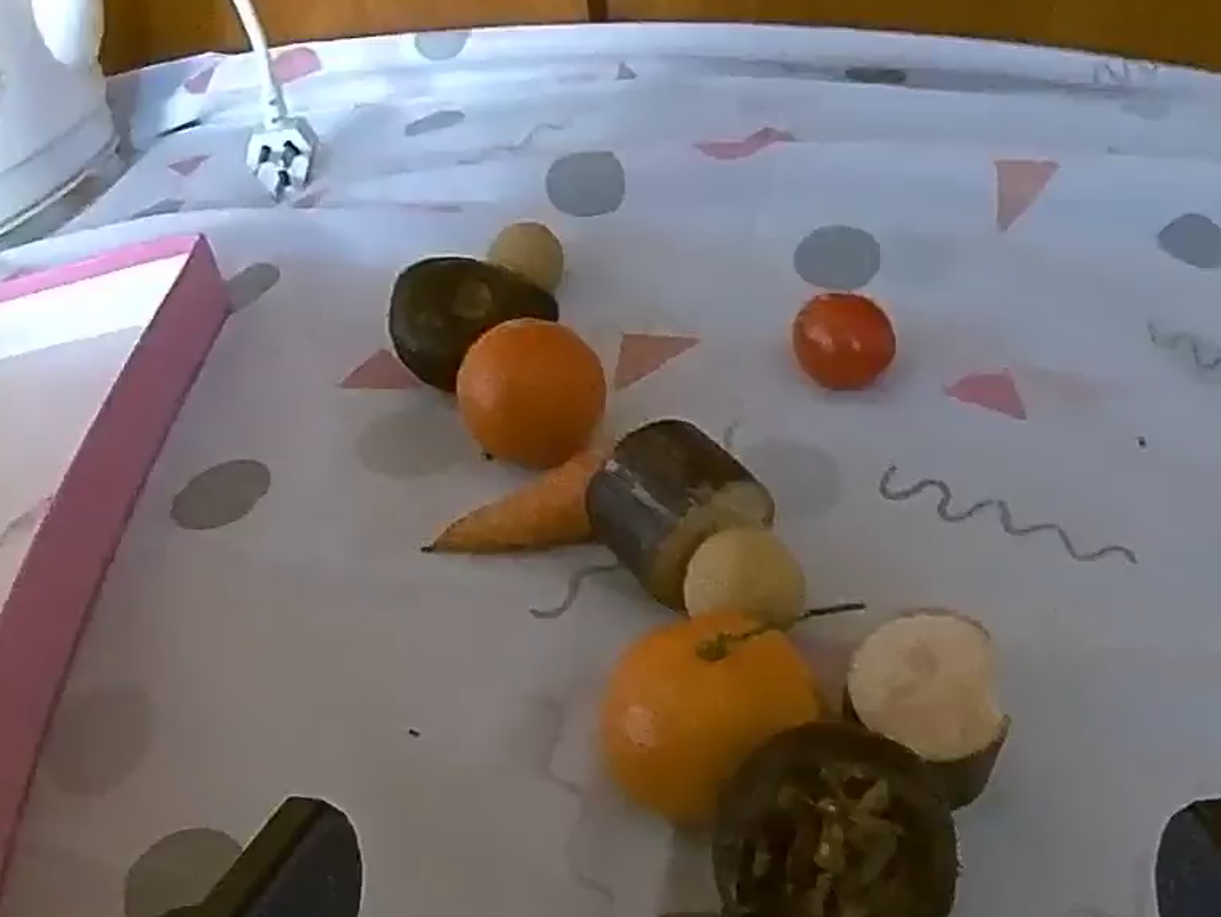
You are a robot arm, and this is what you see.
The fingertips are 5.4 centimetres off the work surface.
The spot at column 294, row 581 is 0.0 centimetres above the work surface.
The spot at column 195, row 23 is 5.2 centimetres above the work surface.
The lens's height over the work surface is 17.0 centimetres.
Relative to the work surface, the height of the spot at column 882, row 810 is 3.2 centimetres.
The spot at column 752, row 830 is 2.9 centimetres above the work surface.
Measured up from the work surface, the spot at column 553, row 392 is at 2.2 centimetres.
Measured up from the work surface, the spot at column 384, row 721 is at 0.0 centimetres.
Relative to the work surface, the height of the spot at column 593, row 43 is 2.4 centimetres.
